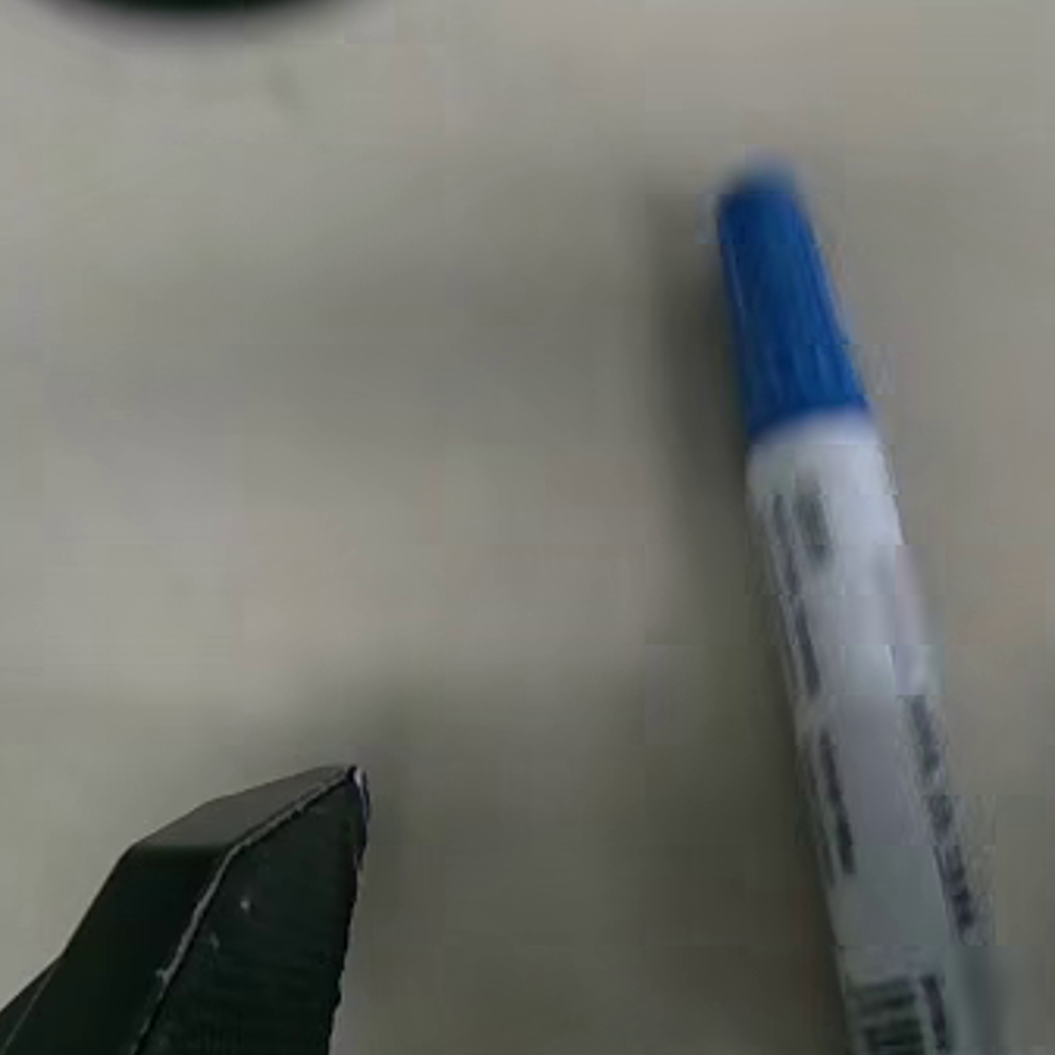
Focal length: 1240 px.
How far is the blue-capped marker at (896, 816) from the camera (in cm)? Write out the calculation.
Real size ~ 1.2 cm
Edges: (819, 833), (957, 803)
Size in pixels = sqrt((957 - 819)**2 + (833 - 803)**2) = 141 px
Depth = focal length * real size / size in pixels = 1240 * 1.2 / 141 = 10.6 cm
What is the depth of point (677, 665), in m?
0.125
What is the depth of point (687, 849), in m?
0.119
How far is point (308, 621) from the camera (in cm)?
12.4
